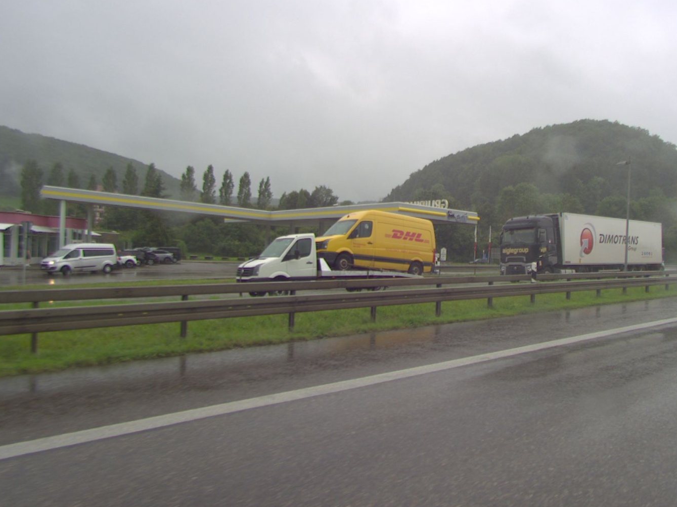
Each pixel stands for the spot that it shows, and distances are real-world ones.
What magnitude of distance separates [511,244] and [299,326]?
67.4 ft

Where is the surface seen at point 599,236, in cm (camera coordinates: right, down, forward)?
(1614, -105, 2964)

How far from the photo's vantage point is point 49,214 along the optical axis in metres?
50.6

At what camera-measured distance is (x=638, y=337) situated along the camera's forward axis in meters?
8.75

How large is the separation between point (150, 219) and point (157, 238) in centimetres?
279

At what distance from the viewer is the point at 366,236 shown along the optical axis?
19.6m

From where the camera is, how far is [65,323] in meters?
7.20

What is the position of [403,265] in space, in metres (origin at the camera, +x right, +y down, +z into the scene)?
(2.69, 0.49, 20.55)

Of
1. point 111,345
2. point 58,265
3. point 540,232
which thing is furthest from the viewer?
point 58,265

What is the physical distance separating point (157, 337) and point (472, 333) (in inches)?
229

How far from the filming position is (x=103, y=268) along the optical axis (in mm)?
41892

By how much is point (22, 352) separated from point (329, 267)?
11912mm

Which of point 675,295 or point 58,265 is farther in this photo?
point 58,265

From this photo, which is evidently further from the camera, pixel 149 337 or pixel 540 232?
pixel 540 232

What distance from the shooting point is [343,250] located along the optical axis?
19251 millimetres

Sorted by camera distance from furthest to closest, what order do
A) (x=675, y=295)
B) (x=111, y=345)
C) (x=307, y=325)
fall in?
(x=675, y=295)
(x=307, y=325)
(x=111, y=345)

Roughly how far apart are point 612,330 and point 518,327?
181 cm

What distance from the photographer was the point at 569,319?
10886mm

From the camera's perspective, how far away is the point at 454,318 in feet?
36.4

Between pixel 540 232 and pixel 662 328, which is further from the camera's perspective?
pixel 540 232

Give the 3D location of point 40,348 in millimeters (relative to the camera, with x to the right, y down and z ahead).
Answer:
(-4824, 1484, 8694)

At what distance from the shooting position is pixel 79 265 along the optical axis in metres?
40.0

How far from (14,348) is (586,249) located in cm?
2882
